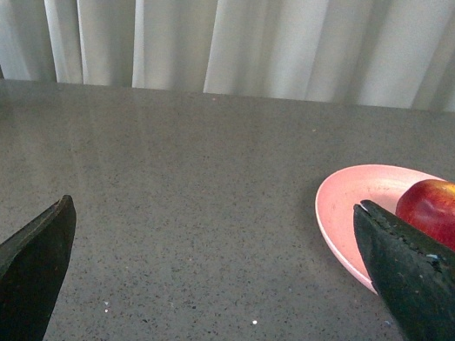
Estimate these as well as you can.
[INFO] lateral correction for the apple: right
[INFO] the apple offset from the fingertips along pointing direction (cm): 19.6
